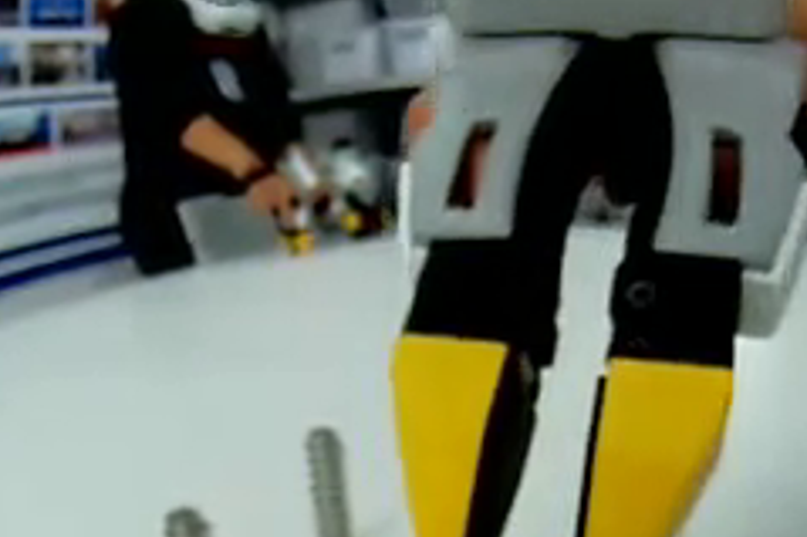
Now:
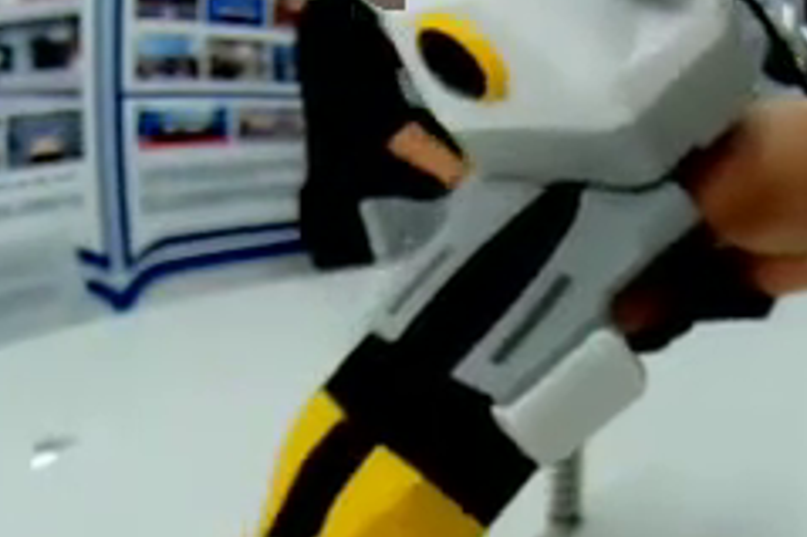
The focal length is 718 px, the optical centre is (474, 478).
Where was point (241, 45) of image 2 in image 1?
[62, 47]
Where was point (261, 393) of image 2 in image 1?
[58, 432]
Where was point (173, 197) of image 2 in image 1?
out of view
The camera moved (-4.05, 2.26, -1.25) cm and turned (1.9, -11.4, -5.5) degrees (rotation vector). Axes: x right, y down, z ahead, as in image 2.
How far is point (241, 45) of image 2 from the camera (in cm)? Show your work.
Same point in image 1: (62, 47)
Lens distortion: too large to triangulate
Depth by eye ≈ 211.1 cm
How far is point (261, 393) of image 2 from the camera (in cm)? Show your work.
Same point in image 1: (58, 432)
Lens distortion: too large to triangulate
Depth by eye ≈ 52.1 cm
